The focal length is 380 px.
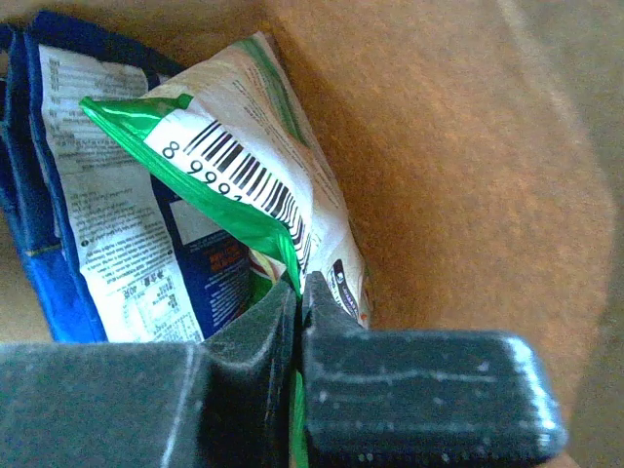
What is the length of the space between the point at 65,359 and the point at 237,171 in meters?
0.12

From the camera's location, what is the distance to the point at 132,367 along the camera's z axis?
0.107ft

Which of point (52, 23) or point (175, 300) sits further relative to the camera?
point (175, 300)

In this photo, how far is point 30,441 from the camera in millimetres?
29

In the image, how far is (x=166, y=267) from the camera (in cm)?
21.9

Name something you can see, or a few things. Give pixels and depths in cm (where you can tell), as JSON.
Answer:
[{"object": "green packet", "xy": [234, 166], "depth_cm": 14.5}, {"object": "blue packet", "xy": [49, 224], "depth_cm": 16.9}, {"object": "brown inner wall", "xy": [448, 146]}]

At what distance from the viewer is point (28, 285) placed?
250 mm

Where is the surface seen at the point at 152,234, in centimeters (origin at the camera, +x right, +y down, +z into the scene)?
(-9.3, 0.2, 21.4)

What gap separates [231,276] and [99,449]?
0.25 m

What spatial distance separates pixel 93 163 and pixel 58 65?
4.4 centimetres

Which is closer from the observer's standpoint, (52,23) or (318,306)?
(318,306)

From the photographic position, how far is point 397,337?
0.04 meters

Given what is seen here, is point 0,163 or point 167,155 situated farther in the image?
point 0,163

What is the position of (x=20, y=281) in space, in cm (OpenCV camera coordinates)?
(-19.5, 3.3, 24.8)

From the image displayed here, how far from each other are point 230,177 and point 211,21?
6.18 inches

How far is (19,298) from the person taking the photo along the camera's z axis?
246 mm

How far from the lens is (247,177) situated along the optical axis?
0.482 feet

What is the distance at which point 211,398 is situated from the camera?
36 millimetres
